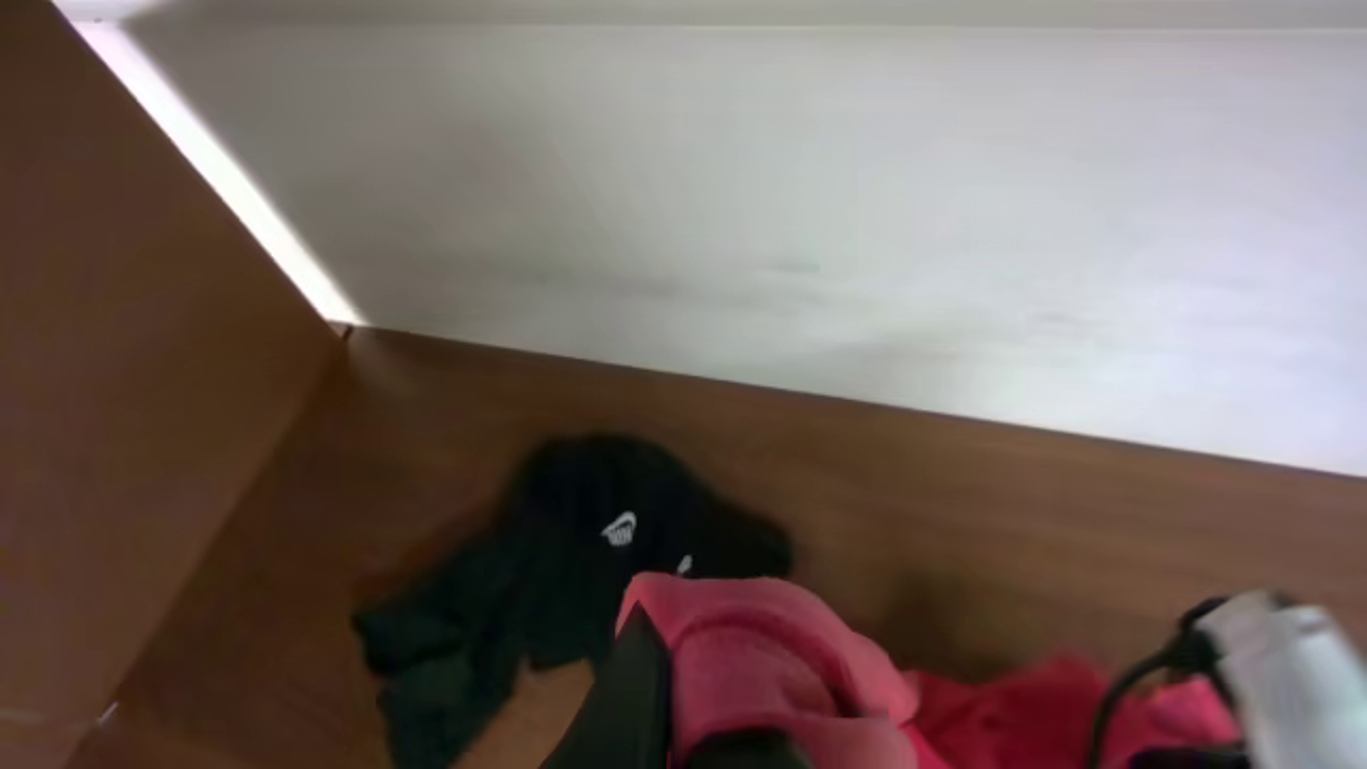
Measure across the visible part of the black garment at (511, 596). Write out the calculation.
Physical size ≈ 29.3 cm
Edge pixels: (376, 674), (702, 488)
Apparent size = sqrt((702 - 376)^2 + (674 - 488)^2) = 375 px
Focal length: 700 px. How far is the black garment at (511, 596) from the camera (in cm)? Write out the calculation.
Distance = focal length * physical size / apparent size = 700 * 29.3 / 375 = 54.7 cm
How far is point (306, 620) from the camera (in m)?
0.605
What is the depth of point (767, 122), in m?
0.429
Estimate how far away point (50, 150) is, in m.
0.489
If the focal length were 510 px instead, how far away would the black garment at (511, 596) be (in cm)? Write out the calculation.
Distance = focal length * physical size / apparent size = 510 * 29.3 / 375 = 39.8 cm
